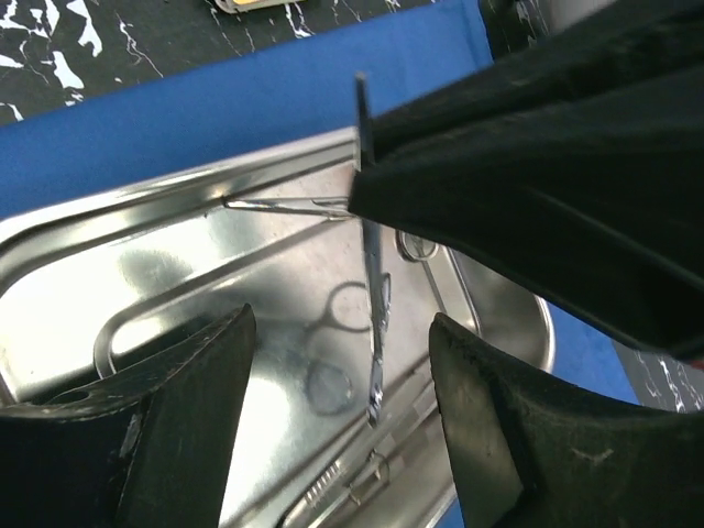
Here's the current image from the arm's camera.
Question: how far is the spot at pixel [213, 472] from the spot at pixel [349, 221] in real life
In centimeters, please. A rough figure will do.
Answer: 14 cm

Question: Can you tell if the spot at pixel [349, 221] is closer to the camera than the spot at pixel [213, 472]?
Answer: nope

Question: The spot at pixel [40, 79] — depth in centimeters? A rough figure will do.
Answer: 15 cm

Question: Work out how far the spot at pixel [442, 292] is from the camera's viewpoint. In centimeters, please. A rough figure will do.
Answer: 26 cm

Question: What's the depth to the spot at pixel [574, 450] in centimeters? A rough figure will do.
Answer: 5 cm

Question: The spot at pixel [23, 173] vs the spot at pixel [300, 25]: is the first one nearer the camera?
Answer: yep

Question: Distance of the spot at pixel [40, 79] relative to the spot at pixel [300, 25] in centimeters? A rough figure will do.
Answer: 13 cm

